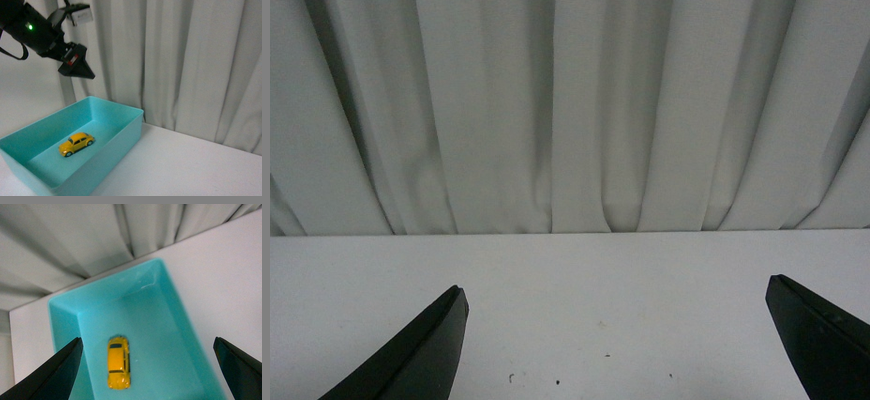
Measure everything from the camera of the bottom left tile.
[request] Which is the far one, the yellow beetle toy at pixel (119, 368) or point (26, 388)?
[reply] The yellow beetle toy at pixel (119, 368)
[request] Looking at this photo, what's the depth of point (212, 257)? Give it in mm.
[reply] 398 millimetres
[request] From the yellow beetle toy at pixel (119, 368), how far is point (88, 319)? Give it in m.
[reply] 0.146 metres
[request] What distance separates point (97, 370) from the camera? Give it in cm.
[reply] 35.9 centimetres
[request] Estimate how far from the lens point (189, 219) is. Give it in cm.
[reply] 33.8 centimetres
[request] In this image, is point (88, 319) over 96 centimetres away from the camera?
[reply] No
